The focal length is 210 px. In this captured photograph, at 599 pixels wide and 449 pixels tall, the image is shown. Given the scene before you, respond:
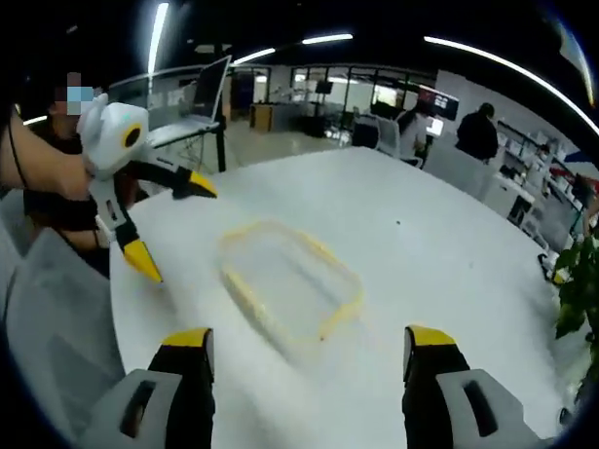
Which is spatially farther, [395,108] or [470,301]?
[395,108]

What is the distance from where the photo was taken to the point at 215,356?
19.3cm

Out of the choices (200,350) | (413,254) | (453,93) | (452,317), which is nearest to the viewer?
(200,350)

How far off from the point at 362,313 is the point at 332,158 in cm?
70.1

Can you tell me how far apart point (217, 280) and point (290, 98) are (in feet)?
18.398

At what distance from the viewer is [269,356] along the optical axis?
20.3cm

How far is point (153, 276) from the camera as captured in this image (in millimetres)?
158

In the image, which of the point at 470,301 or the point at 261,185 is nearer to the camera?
the point at 470,301

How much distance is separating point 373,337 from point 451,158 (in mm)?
1298

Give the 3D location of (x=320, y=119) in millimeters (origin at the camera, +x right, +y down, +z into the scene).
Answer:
(495, -2543, 4502)

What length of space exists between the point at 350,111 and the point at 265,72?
2537mm

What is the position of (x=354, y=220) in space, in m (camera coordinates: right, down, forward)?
(0.121, -0.009, 0.448)

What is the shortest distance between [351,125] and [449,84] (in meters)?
2.772

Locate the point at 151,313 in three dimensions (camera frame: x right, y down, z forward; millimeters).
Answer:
(-217, 125, 222)

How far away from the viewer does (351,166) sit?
76.9 centimetres

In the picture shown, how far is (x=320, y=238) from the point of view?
0.390 metres

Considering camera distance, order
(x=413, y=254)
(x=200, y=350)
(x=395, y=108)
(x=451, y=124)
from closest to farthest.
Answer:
(x=200, y=350)
(x=413, y=254)
(x=451, y=124)
(x=395, y=108)

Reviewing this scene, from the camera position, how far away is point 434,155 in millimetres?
1095

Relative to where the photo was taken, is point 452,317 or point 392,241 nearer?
point 452,317

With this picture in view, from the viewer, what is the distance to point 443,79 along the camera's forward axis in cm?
297.4

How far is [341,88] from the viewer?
4263mm

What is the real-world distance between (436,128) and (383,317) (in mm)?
3433

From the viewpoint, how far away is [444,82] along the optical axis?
2991 millimetres
